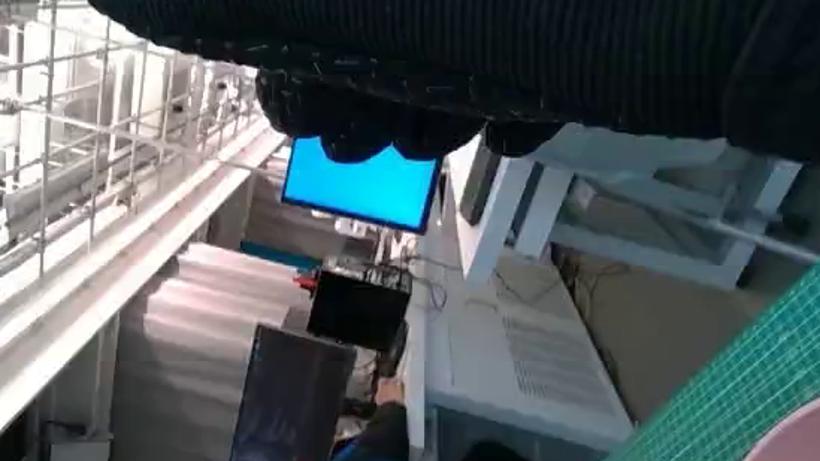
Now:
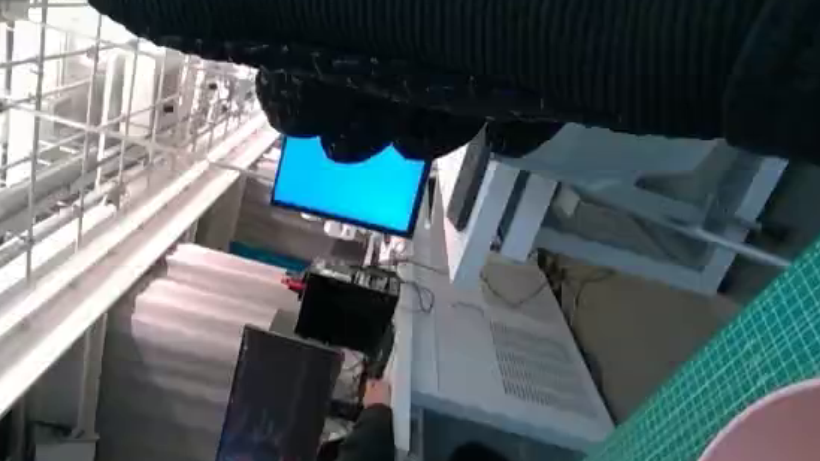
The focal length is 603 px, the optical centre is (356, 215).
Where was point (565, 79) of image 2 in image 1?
on the gripper
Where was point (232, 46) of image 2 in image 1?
on the gripper
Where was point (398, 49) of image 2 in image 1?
on the gripper
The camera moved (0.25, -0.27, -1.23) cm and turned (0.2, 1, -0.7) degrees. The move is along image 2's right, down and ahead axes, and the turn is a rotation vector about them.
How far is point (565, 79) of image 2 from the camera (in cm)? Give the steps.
Same point in image 1: it moves with the camera, so can't triangulate
Depth by eye ≈ 6.5 cm
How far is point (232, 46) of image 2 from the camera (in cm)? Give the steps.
Same point in image 1: it moves with the camera, so can't triangulate
Depth by eye ≈ 7.8 cm
